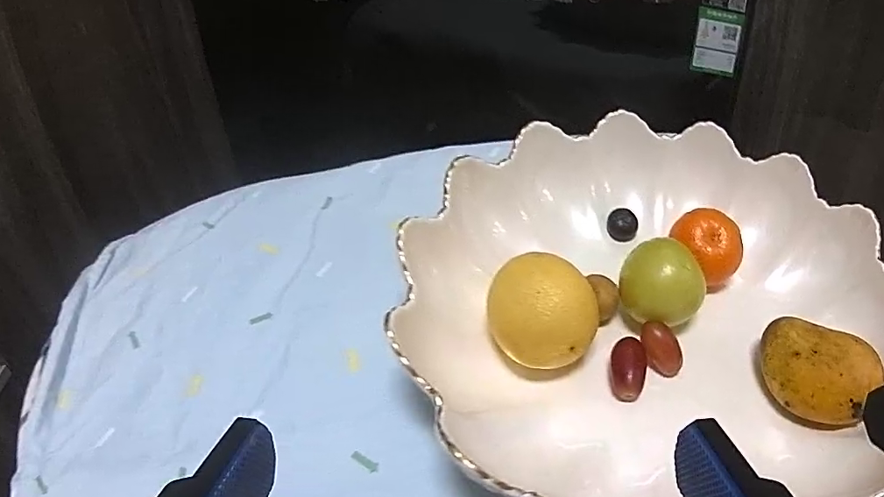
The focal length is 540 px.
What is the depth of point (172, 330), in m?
0.305
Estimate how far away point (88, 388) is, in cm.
26.7
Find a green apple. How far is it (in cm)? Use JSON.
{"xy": [663, 279], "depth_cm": 26.6}
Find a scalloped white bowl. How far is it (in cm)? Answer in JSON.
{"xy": [551, 441], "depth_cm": 24.5}
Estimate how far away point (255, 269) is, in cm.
34.5
